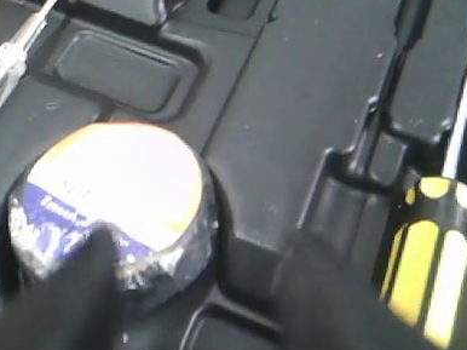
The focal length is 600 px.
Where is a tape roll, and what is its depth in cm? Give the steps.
Position in the image: (114, 199)
Opposite edges: (23, 179), (211, 238)
Size in the image = sqrt((211 - 23)^2 + (238 - 179)^2) = 197 px
True size: about 5.1 cm
Depth = focal length * true size / size in the image = 600 * 5.1 / 197 = 15.5 cm
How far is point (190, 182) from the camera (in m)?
0.16
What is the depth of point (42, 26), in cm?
20.8
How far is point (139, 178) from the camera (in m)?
0.15
